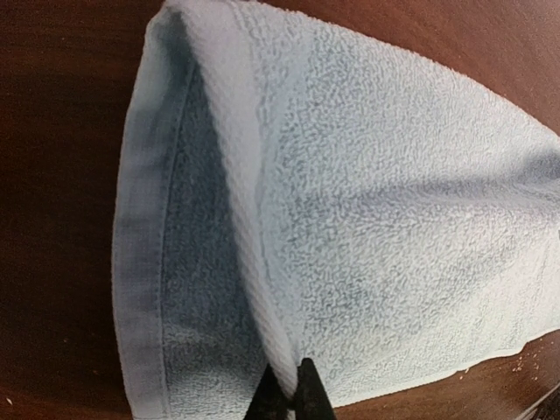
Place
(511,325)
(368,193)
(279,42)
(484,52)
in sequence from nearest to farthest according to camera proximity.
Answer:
(279,42)
(368,193)
(484,52)
(511,325)

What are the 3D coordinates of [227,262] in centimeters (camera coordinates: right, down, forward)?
(-1.9, 1.4, 9.4)

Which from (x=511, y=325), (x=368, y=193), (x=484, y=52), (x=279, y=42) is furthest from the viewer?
(x=511, y=325)

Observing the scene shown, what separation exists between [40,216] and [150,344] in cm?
5.7

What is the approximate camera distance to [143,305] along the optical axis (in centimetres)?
8.7

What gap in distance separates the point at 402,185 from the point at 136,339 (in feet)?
0.379

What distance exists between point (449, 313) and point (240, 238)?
0.103m

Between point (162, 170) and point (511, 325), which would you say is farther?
point (511, 325)

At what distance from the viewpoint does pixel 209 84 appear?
7.6 cm

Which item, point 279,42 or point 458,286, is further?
point 458,286

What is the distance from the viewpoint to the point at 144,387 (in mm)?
90

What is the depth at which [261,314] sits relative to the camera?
0.088 m

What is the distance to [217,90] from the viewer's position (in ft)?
0.251

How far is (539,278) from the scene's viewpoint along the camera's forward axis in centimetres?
17.8

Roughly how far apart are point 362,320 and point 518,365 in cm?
25.5

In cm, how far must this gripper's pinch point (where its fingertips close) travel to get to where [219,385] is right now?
3.0

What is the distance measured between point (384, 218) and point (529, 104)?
0.174 meters

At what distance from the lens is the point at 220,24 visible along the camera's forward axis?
71 millimetres

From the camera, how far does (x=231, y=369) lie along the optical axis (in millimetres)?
100

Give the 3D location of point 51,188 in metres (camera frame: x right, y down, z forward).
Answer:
(-0.075, -0.010, 0.073)

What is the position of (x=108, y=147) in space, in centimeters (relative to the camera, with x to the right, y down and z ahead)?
(-5.5, -2.2, 7.8)

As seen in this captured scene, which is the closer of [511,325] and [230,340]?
[230,340]

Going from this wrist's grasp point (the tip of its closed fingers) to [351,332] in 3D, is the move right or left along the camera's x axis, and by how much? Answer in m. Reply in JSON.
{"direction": "right", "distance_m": 0.024}

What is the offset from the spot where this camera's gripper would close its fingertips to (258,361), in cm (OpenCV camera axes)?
(-1.2, 0.1, 1.0)

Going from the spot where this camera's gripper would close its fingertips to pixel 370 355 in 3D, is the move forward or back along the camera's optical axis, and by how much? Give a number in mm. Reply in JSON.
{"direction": "forward", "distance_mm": 21}

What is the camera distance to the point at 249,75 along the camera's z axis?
8.1cm

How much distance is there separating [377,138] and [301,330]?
3.01 inches
